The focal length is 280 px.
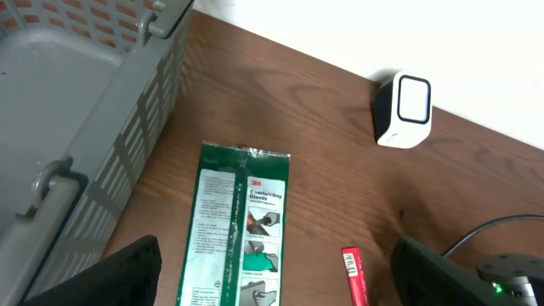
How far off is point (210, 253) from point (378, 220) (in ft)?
0.937

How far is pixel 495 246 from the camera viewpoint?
1.741 feet

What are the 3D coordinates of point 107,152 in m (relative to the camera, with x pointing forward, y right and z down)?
(0.202, -0.123, -0.001)

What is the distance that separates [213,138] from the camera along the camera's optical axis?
44.2 cm

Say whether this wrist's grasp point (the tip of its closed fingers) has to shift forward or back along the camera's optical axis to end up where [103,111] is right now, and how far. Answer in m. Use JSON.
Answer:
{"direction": "forward", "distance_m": 0.116}

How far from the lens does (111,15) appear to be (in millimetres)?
356

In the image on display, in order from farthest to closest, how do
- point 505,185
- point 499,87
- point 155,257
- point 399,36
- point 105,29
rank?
point 505,185
point 499,87
point 399,36
point 105,29
point 155,257

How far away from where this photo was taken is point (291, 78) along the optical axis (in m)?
0.532

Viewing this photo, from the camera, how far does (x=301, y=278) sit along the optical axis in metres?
0.404

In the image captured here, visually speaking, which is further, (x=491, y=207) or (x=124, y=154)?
(x=491, y=207)

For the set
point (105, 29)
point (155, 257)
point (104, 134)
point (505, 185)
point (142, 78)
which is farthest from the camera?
point (505, 185)

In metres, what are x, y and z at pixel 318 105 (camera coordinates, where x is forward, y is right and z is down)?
(0.527, 0.083, -0.091)

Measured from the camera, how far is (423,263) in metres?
0.077

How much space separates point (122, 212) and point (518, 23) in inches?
25.20

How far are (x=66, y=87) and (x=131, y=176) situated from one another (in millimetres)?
204

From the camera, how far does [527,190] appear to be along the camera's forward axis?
2.006 ft

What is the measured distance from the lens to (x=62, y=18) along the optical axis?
14.97 inches

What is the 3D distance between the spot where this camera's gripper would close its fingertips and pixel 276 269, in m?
0.328

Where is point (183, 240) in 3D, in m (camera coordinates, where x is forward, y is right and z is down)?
(0.375, -0.125, 0.119)

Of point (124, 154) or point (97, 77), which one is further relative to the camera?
point (97, 77)

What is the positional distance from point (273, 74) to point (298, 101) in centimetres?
7.1

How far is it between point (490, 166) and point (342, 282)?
452 mm

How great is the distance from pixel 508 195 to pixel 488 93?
0.751 ft

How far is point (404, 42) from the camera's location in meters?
0.492

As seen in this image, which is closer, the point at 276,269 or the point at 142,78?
the point at 142,78

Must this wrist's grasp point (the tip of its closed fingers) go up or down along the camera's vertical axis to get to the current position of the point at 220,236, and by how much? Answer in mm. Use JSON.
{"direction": "down", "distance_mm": 84}

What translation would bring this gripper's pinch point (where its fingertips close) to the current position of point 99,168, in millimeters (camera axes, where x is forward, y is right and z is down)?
(98, -123, -23)
